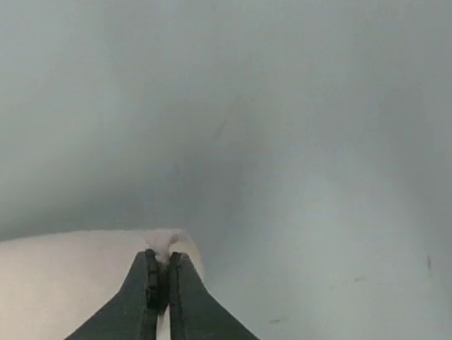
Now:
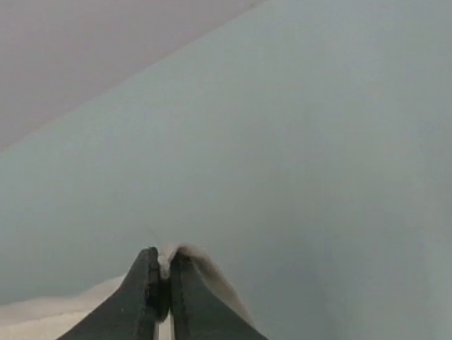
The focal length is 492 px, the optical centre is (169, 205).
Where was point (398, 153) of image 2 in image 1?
out of view
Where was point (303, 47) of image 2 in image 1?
out of view
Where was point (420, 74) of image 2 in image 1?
out of view
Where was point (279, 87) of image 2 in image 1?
out of view
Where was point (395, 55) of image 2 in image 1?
out of view
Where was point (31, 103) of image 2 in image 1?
out of view
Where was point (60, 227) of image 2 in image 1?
out of view
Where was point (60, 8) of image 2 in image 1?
out of view
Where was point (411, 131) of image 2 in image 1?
out of view
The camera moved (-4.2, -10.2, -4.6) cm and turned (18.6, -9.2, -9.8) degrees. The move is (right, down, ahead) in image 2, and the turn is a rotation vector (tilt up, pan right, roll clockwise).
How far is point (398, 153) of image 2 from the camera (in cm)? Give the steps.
Match in image 1: out of view, so can't triangulate
Depth ≈ 39.1 cm
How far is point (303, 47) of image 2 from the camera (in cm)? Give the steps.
Match in image 1: out of view, so can't triangulate
Depth ≈ 46.2 cm
